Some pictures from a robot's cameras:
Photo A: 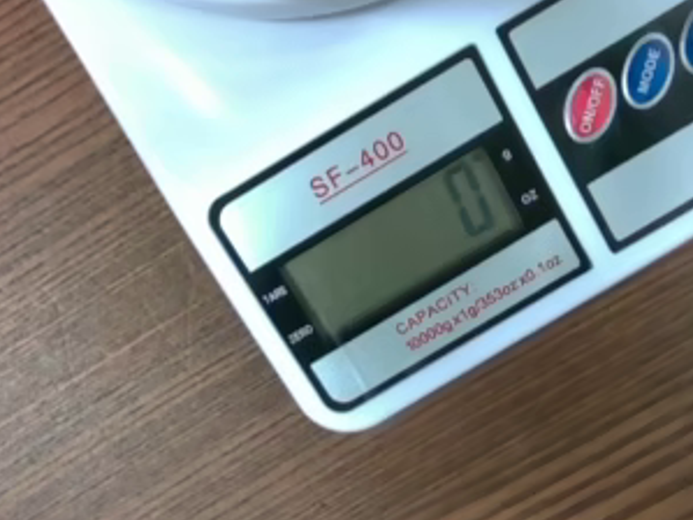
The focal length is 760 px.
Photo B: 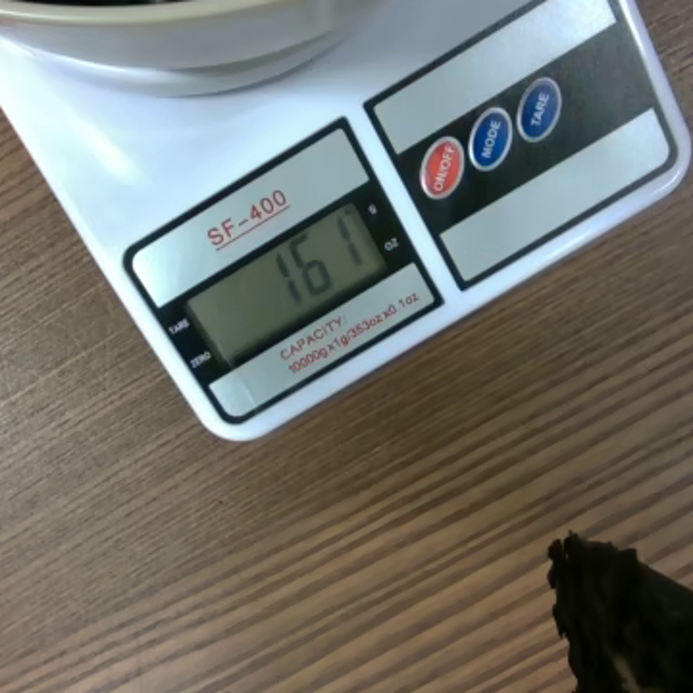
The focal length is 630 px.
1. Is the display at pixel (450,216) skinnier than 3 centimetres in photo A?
Yes
